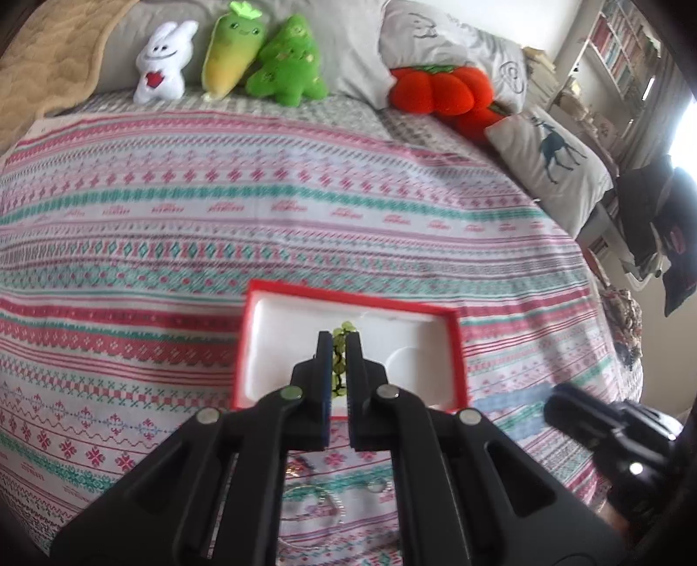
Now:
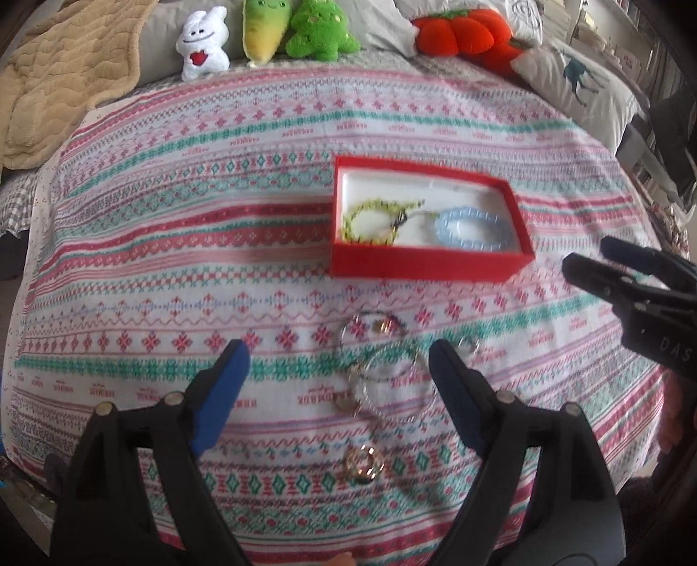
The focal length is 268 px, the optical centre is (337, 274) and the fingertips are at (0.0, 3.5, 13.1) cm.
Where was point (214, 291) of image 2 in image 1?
[119, 412]
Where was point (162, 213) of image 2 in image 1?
[73, 294]
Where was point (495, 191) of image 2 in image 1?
[438, 320]
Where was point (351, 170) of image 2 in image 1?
[267, 295]
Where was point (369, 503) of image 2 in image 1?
out of view
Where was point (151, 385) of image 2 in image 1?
[75, 489]
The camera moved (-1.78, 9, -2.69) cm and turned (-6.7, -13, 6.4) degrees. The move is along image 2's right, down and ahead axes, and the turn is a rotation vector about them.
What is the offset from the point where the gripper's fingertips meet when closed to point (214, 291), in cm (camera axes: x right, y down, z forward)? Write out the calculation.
In image 1: (119, 412)
Lens distortion: too large to triangulate
Depth by eye: about 20.7 cm
Right of the camera: about -10.3 cm
Down from the camera: about 1.4 cm
Offset = (right, down, depth) - fingertips = (-10.3, 1.4, 20.7) - (0.0, 3.5, 13.1) = (-10.3, -2.1, 7.6) cm
If I closed now, would that point be between the fingertips? no
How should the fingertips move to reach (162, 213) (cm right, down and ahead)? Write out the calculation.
In image 1: (73, 294)
Lens distortion: too large to triangulate
Depth by eye: about 24.5 cm
Right of the camera: about -19.3 cm
Down from the camera: about -6.8 cm
Offset = (right, down, depth) - fingertips = (-19.3, -6.8, 24.5) - (0.0, 3.5, 13.1) = (-19.3, -10.3, 11.4) cm
If I closed now, would that point be between the fingertips? no
